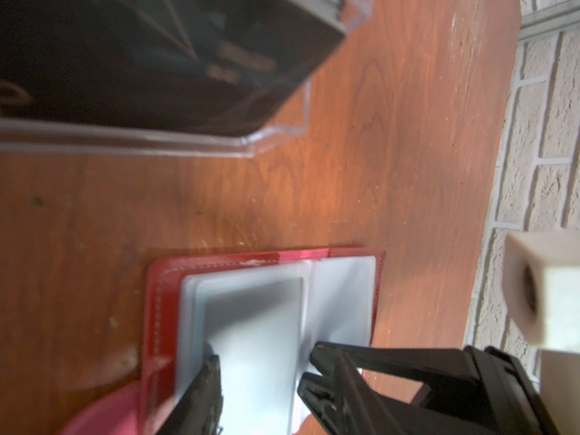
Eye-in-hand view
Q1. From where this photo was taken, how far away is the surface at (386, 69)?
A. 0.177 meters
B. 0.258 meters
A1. A

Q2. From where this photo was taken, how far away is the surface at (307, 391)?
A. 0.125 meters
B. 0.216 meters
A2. A

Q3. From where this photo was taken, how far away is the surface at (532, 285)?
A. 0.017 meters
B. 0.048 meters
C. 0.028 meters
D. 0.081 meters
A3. D

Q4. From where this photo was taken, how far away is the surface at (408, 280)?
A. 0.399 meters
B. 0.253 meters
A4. B

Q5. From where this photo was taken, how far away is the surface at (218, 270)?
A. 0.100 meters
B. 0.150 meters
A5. A

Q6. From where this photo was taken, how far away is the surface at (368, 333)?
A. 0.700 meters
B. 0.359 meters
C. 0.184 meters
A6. C

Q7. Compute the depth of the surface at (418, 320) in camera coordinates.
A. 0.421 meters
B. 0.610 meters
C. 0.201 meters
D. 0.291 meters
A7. D

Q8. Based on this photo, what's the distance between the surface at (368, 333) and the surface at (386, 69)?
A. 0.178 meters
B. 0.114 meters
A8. A

